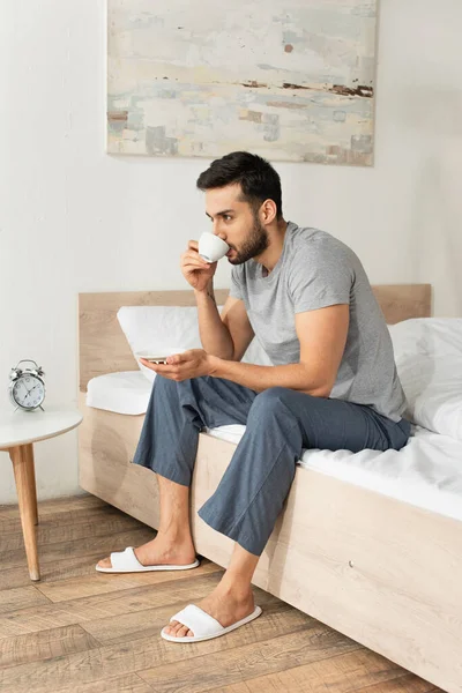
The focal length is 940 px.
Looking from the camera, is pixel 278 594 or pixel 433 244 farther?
pixel 433 244

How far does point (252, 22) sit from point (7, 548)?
195cm

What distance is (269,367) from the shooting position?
2223mm

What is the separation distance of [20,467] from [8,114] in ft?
3.91

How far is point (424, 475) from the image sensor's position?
6.14ft

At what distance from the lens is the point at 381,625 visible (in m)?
1.86

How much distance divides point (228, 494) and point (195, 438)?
1.34 feet

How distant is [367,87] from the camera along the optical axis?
11.7 feet

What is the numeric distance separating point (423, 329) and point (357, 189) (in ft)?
2.79

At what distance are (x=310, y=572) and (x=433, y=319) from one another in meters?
1.26

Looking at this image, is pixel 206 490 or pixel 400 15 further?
pixel 400 15

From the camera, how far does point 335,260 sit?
2229 millimetres

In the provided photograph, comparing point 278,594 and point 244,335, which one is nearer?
point 278,594

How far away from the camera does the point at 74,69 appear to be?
3.05m

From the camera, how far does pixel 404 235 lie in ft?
12.3

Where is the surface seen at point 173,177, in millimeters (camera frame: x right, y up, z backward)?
(-198, 586, -3252)

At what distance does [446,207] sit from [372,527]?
223 centimetres

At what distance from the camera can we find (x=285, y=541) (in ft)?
7.03

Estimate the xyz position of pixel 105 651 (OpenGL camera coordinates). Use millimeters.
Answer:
(-265, -645, -1981)

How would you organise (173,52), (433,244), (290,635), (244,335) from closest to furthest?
1. (290,635)
2. (244,335)
3. (173,52)
4. (433,244)

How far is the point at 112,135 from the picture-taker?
3107 millimetres

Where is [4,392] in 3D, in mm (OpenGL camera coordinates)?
(-734, -147, -3033)

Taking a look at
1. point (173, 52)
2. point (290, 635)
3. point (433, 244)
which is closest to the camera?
point (290, 635)
